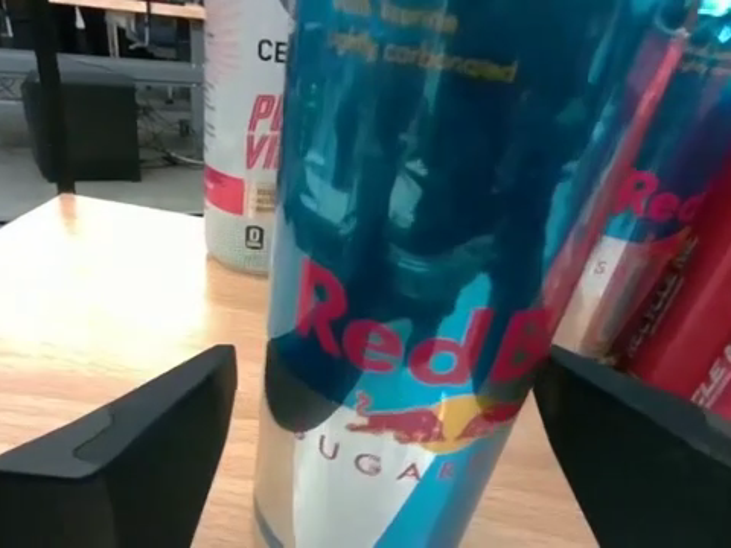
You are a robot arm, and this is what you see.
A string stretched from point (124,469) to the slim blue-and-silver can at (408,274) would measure 44 mm.
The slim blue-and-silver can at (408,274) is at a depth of 64 mm.
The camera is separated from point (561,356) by 99 mm.
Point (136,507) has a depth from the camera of 63 mm.
